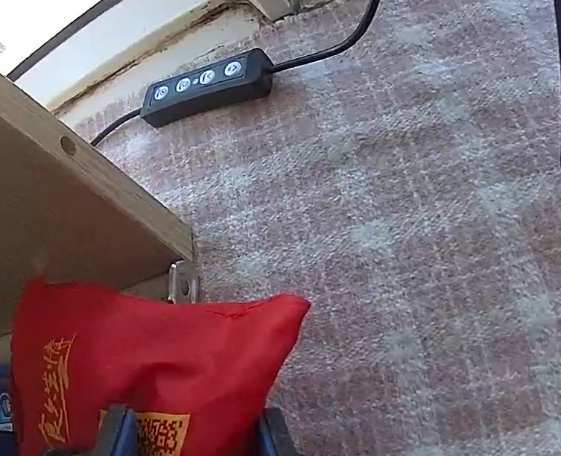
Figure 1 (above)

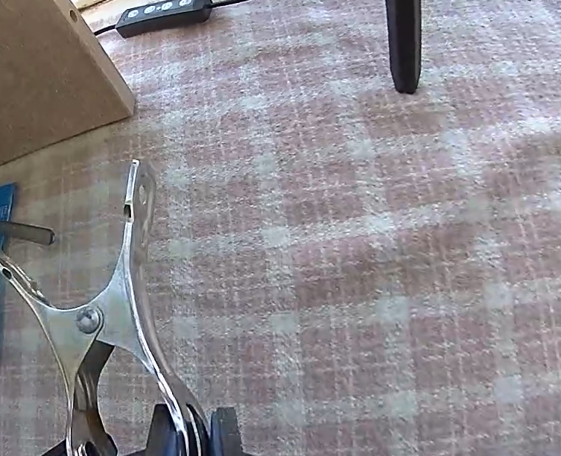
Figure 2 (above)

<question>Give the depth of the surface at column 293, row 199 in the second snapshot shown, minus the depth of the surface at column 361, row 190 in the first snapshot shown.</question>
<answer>51 millimetres.</answer>
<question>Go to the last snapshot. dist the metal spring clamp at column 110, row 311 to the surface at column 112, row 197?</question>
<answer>143 millimetres.</answer>
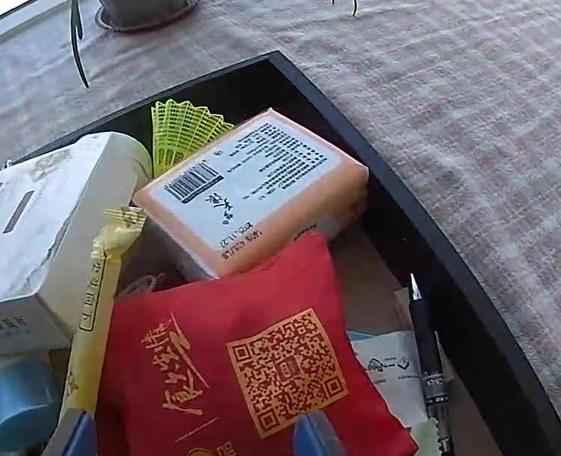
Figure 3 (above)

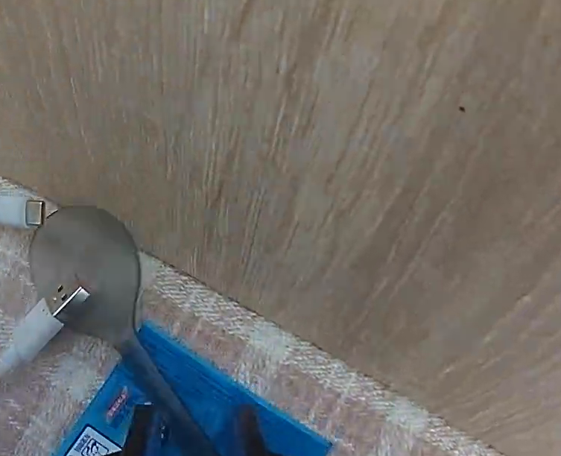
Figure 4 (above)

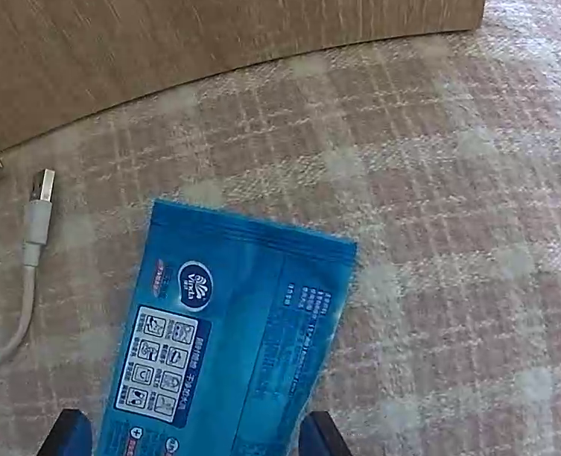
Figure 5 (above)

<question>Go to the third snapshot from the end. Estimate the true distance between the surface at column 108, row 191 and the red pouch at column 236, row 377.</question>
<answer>119 millimetres.</answer>
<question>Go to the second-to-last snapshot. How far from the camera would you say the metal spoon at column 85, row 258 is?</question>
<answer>121 millimetres.</answer>
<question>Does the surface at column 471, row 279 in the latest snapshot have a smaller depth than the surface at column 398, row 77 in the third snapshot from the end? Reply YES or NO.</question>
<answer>YES.</answer>
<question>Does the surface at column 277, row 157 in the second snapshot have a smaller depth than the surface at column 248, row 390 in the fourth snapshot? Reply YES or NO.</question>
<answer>NO.</answer>
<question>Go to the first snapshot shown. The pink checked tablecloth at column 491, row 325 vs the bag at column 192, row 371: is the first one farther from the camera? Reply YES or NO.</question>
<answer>YES.</answer>
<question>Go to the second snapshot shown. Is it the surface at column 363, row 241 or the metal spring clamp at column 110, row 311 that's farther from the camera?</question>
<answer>The surface at column 363, row 241.</answer>
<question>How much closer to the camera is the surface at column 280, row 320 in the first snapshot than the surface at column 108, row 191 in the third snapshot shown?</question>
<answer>96 millimetres.</answer>
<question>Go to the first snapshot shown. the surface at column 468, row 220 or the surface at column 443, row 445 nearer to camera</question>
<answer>The surface at column 443, row 445.</answer>
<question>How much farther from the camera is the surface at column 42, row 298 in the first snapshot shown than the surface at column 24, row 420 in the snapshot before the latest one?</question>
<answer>39 millimetres.</answer>
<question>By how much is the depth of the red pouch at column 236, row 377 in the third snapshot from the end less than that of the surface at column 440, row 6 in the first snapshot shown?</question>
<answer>28 millimetres.</answer>
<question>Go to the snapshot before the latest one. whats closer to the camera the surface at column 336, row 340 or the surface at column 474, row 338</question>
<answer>The surface at column 474, row 338.</answer>
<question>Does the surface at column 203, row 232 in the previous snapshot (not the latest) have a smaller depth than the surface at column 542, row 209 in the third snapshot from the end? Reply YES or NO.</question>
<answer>YES.</answer>
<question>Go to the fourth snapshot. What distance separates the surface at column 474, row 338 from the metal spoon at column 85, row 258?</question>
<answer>105 millimetres.</answer>
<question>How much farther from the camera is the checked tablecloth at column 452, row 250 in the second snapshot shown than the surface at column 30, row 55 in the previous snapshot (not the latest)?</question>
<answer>100 millimetres.</answer>
